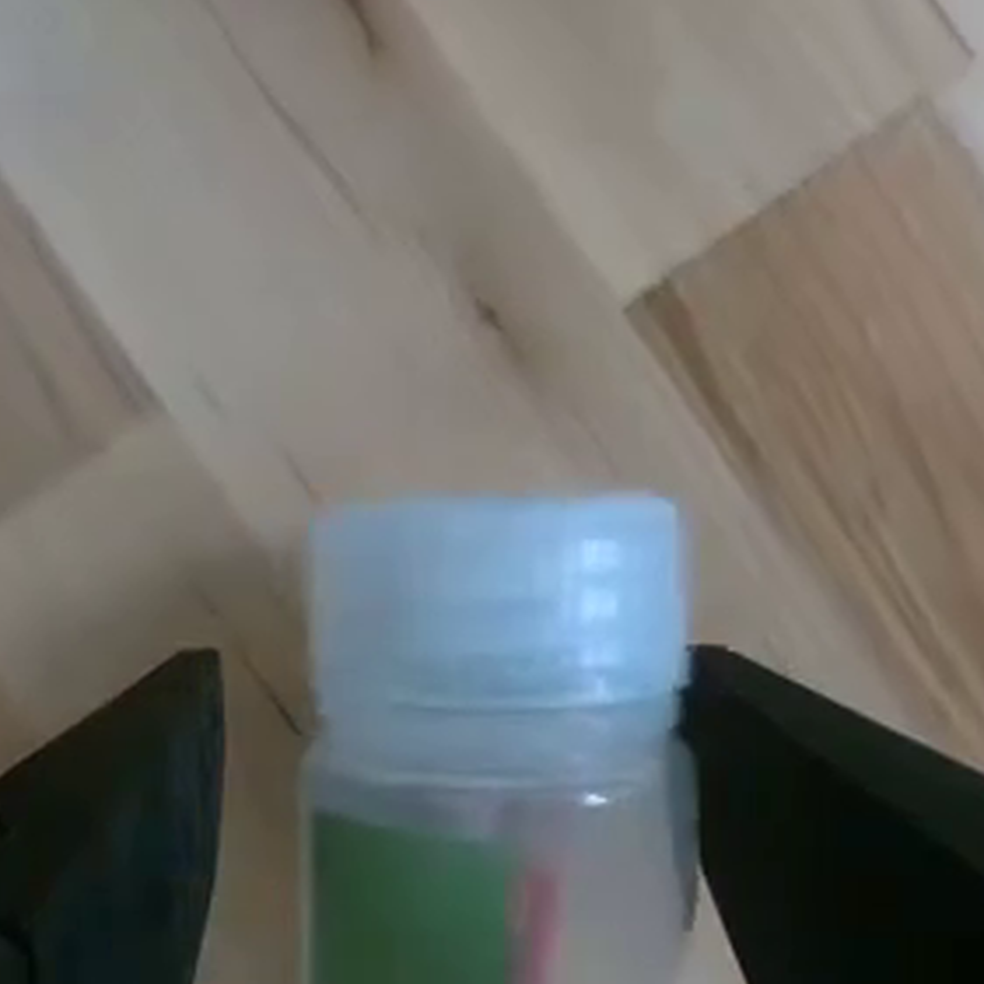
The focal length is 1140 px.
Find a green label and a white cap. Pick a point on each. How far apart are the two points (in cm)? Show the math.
Green label: at (411, 887), depth: about 9.7 cm
White cap: at (495, 600), depth: about 9.8 cm
Offset in the image plane: about 2.6 cm
Depth offset = 9.8 - 9.7 = 0.1 cm
Straight-line distance = sqrt(offset in the image plane^2 + depth offset^2) = sqrt(2.6^2 + 0.1^2) = 2.6 cm
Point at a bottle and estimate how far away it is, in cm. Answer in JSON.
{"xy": [495, 761], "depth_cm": 9.6}
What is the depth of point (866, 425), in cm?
11.2
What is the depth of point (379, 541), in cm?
10.1
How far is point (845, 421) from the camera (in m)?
0.112
